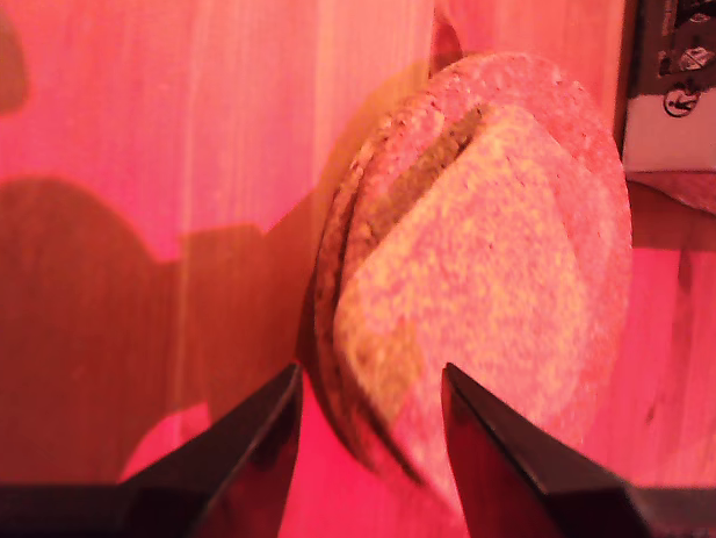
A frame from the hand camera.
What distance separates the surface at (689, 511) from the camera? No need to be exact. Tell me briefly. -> 5 centimeters or so.
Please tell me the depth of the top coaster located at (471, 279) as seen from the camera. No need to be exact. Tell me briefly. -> That's 18 centimeters.
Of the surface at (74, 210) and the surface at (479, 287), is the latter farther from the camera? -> yep
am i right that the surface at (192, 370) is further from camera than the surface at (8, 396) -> yep
